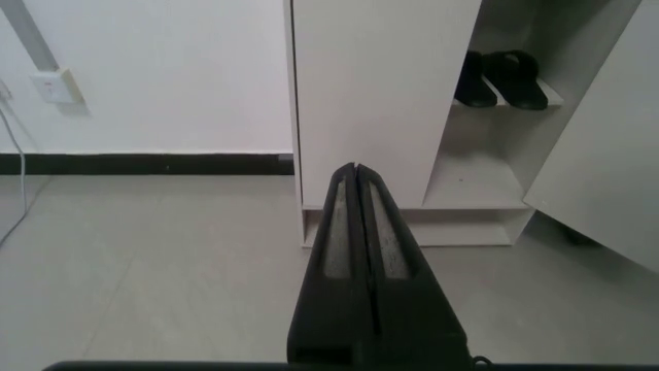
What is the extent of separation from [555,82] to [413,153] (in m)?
0.342

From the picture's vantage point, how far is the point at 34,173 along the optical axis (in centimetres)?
101.5

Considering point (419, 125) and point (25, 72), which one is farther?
point (25, 72)

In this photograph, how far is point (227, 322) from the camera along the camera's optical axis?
71.4 cm

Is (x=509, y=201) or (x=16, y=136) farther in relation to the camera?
(x=16, y=136)

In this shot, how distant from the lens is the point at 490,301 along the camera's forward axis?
0.767m

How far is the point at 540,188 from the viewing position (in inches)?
28.56

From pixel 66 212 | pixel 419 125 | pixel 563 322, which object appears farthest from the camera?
pixel 66 212

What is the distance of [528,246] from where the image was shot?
87.7 cm

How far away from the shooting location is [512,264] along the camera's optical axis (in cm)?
83.9

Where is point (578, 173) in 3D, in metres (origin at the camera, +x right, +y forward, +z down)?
(0.490, 0.657, -0.029)

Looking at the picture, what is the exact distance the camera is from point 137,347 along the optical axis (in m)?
0.678

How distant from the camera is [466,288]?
0.791 m

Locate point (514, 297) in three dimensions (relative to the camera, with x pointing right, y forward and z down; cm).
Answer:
(43.0, 77.4, 25.1)

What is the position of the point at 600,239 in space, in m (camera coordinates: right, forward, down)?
(0.561, 0.688, 0.105)

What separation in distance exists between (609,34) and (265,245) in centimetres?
80.0

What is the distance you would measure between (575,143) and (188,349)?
85.2cm

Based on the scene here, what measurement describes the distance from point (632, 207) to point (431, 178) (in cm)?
37.7

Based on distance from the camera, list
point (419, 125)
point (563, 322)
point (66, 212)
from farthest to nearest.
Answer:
point (66, 212), point (563, 322), point (419, 125)

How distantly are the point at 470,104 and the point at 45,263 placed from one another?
1.017 meters

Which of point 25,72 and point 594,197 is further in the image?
point 25,72

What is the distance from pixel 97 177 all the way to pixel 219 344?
0.664 meters

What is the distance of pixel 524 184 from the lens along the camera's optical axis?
0.790 metres
